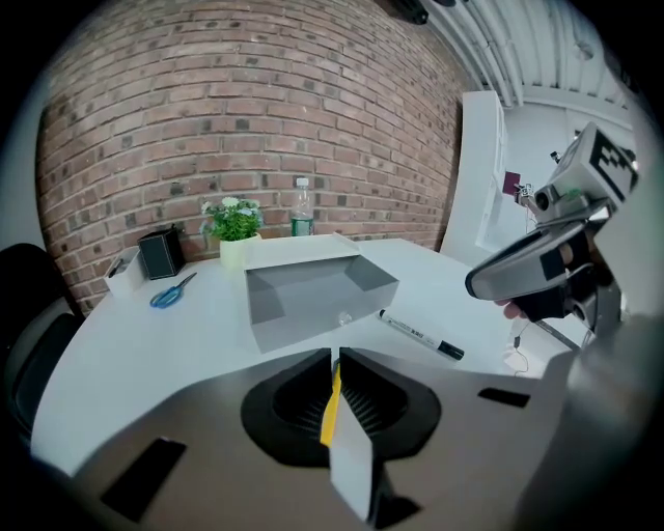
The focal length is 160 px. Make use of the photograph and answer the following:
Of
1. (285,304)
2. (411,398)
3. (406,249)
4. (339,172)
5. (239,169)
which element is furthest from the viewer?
(406,249)

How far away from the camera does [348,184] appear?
581 millimetres

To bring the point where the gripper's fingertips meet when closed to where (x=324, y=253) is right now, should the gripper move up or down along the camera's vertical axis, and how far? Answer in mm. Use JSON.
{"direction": "up", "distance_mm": 83}

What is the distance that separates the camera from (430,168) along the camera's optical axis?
0.781 metres

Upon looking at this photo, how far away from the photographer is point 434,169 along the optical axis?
2.648 feet

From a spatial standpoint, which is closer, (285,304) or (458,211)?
(285,304)

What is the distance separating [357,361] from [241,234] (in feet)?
1.320

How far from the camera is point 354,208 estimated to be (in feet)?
2.114

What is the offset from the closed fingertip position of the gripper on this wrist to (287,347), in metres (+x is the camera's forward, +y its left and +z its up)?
(0.085, 0.071, -0.055)

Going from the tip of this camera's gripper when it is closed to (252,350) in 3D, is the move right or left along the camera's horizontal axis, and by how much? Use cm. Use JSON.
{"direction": "left", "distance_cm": 11.9}

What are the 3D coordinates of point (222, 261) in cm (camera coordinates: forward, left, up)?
(37.5, 30.5, 1.7)

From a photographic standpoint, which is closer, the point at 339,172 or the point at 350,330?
the point at 350,330

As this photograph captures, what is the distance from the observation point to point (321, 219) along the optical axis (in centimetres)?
58.9

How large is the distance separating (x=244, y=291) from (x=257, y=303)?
2.81 inches

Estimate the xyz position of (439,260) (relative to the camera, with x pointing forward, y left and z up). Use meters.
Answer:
(0.553, -0.415, 0.028)

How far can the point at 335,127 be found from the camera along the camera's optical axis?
0.454m

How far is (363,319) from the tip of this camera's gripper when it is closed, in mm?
154

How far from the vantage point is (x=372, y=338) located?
220 millimetres

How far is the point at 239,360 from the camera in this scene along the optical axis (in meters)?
0.166

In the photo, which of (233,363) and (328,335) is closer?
(233,363)

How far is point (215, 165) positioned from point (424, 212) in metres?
1.103

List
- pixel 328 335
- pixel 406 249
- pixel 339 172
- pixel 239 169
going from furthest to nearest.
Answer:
pixel 406 249, pixel 339 172, pixel 239 169, pixel 328 335

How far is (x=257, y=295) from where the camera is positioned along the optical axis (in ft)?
0.894

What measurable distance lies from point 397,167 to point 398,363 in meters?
0.850

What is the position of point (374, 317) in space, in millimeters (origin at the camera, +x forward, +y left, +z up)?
(260, -69, -87)

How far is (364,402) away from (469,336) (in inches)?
10.40

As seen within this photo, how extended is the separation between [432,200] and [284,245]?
1.038 metres
